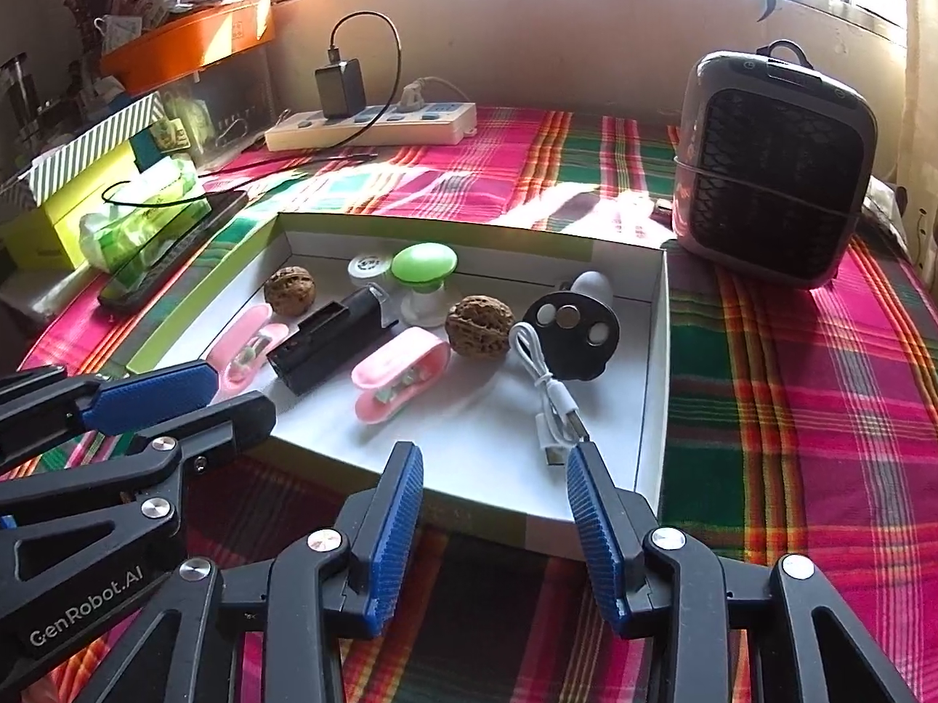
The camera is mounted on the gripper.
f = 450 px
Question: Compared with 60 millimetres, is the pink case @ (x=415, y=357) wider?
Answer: no

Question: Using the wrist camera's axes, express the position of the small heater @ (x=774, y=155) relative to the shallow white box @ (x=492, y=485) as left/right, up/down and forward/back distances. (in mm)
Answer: right: 150 millimetres, up: 154 millimetres and forward: 22 millimetres

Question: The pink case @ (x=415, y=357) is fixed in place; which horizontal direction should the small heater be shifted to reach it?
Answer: left

